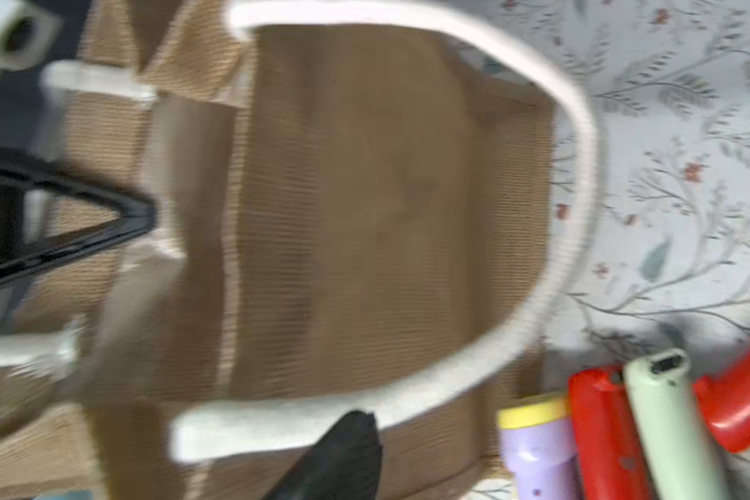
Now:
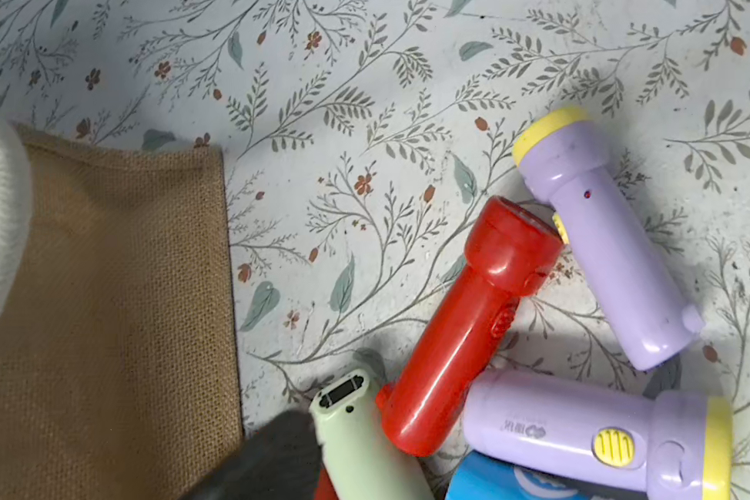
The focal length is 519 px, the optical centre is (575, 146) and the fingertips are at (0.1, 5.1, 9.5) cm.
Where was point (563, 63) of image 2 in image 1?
out of view
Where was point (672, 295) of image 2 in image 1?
out of view
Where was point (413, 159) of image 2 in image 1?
[749, 166]
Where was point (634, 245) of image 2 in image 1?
out of view
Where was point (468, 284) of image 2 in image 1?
out of view
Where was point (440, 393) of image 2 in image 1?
out of view
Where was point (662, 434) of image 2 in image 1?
out of view
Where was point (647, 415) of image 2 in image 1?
out of view
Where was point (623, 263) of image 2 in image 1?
out of view
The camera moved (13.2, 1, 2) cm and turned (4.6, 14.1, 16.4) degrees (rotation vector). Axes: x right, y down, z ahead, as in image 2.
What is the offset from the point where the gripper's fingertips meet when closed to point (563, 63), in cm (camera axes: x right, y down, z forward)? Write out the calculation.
In image 1: out of view, so can't triangulate
Estimated depth ≈ 31.5 cm
Right of the camera ≈ -0.7 cm
Down from the camera ≈ -4.7 cm
Offset = (right, down, depth) − fingertips = (-0.7, -4.7, 31.5) − (0.1, 5.1, 9.5) = (-0.8, -9.8, 22.0) cm
Between the fingers? no
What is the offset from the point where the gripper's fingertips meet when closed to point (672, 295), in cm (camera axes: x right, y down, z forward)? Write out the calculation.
In image 1: out of view, so can't triangulate
Estimated depth ≈ 24.0 cm
Right of the camera ≈ 4.5 cm
Down from the camera ≈ 6.4 cm
Offset = (right, down, depth) − fingertips = (4.5, 6.4, 24.0) − (0.1, 5.1, 9.5) = (4.4, 1.3, 14.5) cm
Between the fingers? no
